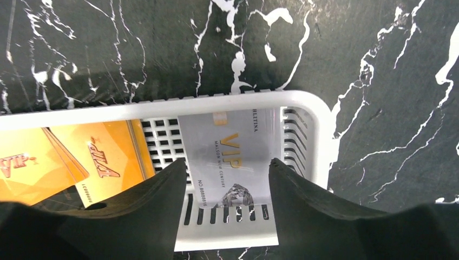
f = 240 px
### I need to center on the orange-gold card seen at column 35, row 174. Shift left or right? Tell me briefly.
My answer: left.

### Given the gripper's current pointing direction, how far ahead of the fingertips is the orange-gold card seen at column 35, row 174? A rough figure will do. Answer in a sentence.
The orange-gold card seen at column 35, row 174 is 6 millimetres ahead.

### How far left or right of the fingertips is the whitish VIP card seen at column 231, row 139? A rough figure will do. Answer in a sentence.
It's 3 millimetres to the right.

